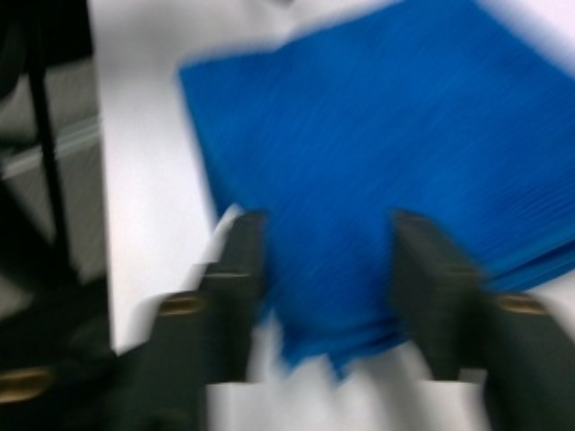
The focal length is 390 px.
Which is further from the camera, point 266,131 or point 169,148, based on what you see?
point 169,148

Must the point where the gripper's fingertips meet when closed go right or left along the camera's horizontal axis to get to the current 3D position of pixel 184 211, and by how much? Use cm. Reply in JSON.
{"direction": "left", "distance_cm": 5.7}

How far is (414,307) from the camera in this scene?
82mm

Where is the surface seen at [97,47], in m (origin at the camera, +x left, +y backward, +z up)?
(0.126, -0.261, 0.112)

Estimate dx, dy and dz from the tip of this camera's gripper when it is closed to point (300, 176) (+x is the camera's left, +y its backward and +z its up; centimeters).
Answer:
(0.5, -4.4, 2.2)

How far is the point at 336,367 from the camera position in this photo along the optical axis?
105mm

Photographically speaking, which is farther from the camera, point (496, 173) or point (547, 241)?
point (496, 173)

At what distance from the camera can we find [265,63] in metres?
0.193

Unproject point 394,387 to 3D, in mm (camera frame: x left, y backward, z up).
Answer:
(-34, -124, -55)

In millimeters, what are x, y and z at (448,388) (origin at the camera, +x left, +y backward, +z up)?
(-50, -121, -54)

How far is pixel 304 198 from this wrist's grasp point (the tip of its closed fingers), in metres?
0.038

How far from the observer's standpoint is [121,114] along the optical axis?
0.722ft

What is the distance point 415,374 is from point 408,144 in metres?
0.089

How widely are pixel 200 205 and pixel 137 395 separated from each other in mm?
130

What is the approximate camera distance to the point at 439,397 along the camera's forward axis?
12.0 centimetres

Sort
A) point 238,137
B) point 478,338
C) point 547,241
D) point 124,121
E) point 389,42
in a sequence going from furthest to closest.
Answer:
point 124,121 → point 389,42 → point 238,137 → point 547,241 → point 478,338

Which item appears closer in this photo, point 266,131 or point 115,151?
point 266,131

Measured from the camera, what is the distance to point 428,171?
15.0 centimetres

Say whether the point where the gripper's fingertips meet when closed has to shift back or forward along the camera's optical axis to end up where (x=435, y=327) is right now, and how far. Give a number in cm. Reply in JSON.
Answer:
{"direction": "back", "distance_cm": 3.8}

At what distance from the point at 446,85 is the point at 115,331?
0.572 feet

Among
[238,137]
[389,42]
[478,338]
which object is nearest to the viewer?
[478,338]

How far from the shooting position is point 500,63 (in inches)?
6.99

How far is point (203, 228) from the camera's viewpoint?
168mm

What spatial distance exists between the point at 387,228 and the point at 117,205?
0.411ft

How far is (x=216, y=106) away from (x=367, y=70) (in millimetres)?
74

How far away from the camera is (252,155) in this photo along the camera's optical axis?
0.548 ft

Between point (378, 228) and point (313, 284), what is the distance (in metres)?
0.032
